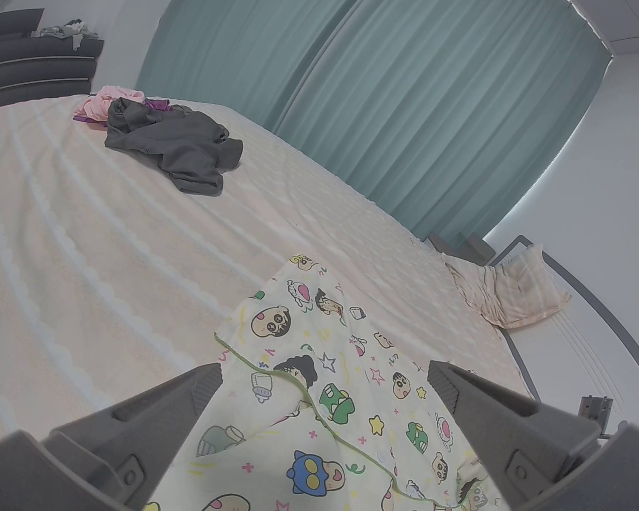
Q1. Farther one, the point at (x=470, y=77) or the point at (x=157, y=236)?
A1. the point at (x=470, y=77)

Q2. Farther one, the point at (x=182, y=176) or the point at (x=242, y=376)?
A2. the point at (x=182, y=176)

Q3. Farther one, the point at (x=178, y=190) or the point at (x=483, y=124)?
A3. the point at (x=483, y=124)

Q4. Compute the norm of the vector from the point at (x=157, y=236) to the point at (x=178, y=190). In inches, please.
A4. 5.2 inches

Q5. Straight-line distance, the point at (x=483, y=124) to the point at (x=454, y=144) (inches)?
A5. 10.2 inches

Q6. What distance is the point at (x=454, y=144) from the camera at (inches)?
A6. 47.6 inches

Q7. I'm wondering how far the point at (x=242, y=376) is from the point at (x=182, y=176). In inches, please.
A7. 14.1 inches

